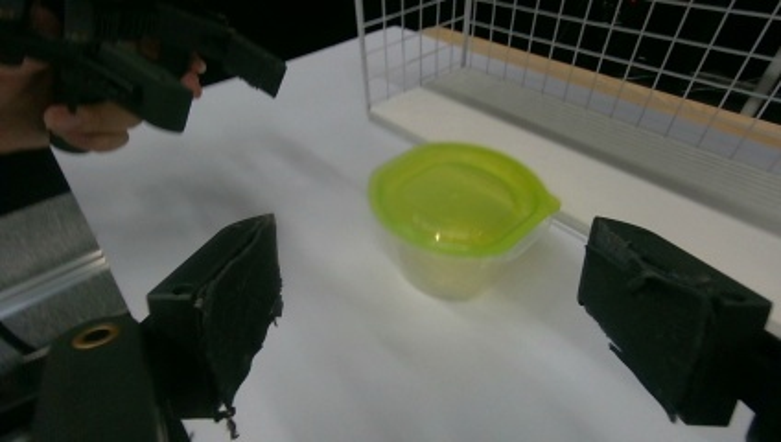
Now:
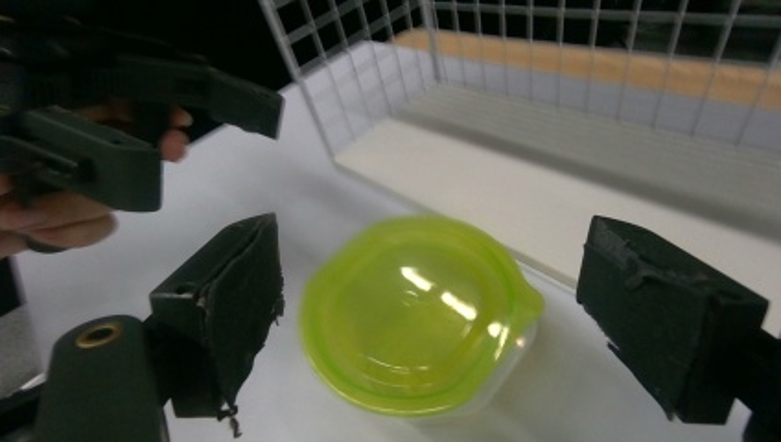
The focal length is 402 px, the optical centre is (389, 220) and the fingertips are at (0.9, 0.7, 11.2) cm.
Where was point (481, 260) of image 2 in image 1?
[513, 180]
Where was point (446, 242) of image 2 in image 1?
[486, 165]
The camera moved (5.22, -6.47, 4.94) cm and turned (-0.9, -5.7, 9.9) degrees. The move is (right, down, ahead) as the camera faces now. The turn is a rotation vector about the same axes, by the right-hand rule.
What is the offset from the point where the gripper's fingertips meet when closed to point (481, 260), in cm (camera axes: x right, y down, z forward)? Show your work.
Same point in image 1: (513, 180)
Lens distortion: small
Corrected for the turn = (513, 180) rotated by (0.9, 5.7, -9.9) degrees = (549, 147)
Disparity in y = 147 - 260 = -113 px
Pixels from centre = 147 - 220 = -73 px
Depth = (focal length · move down - pixels from centre · move ahead) / disparity = (402 · (-6.47) - (-73) · 4.94) / (-113) = (-2600.94 - (-360.62)) / (-113) = -2240.32 / (-113) = 19.8 cm
Right of the camera = (x - centre x) · depth / focal length = (481 - 389) · 19.8 / 402 = 4.5 cm
Down from the camera = (y - centre y) · depth / focal length = (260 - 220) · 19.8 / 402 = 2.0 cm
From the fingertips = (right, down, depth) - fingertips = (4.5, 2.0, 19.8) - (0.9, 0.7, 11.2) = (3.6, 1.3, 8.6) cm
Between the fingers? no
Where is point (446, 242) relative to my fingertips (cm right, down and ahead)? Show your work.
Same point in image 1: (486, 165)
Lens distortion: small
Corrected for the turn = (486, 165) rotated by (0.9, 5.7, -9.9) degrees = (518, 137)
Disparity in y = 137 - 242 = -105 px
Pixels from centre = 137 - 220 = -83 px
Depth = (focal length · move down - pixels from centre · move ahead) / disparity = (402 · (-6.47) - (-83) · 4.94) / (-105) = (-2600.94 - (-410.02)) / (-105) = -2190.92 / (-105) = 20.9 cm
Right of the camera = (x - centre x) · depth / focal length = (446 - 389) · 20.9 / 402 = 3.0 cm
Down from the camera = (y - centre y) · depth / focal length = (242 - 220) · 20.9 / 402 = 1.1 cm
From the fingertips = (right, down, depth) - fingertips = (3.0, 1.1, 20.9) - (0.9, 0.7, 11.2) = (2.1, 0.4, 9.7) cm
Between the fingers? no
